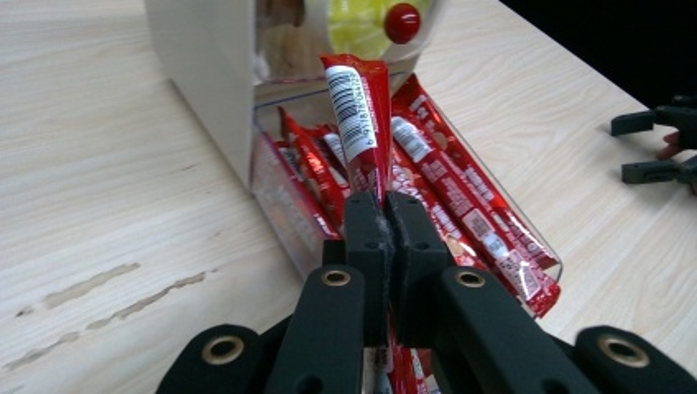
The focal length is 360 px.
Estimate the camera's range to the red knob @ column 401, row 22.
around 16.0 cm
Where along the depth axis is the spot at pixel column 234, row 102, counting from the camera?
around 19.1 cm
Which is at a greater distance from the camera, the spot at pixel column 341, row 40 or the spot at pixel column 623, row 281?
the spot at pixel column 623, row 281
I want to know how far the spot at pixel column 71, row 293 is from the red knob @ column 401, row 22.
around 21.8 cm
camera to the spot at pixel column 373, row 247 distance pls
around 8.0 cm
Between the spot at pixel column 230, row 343 and the spot at pixel column 102, row 209, which is further from where the shot was taken?
the spot at pixel column 102, row 209
Range to the spot at pixel column 71, row 293?
around 18.9 cm
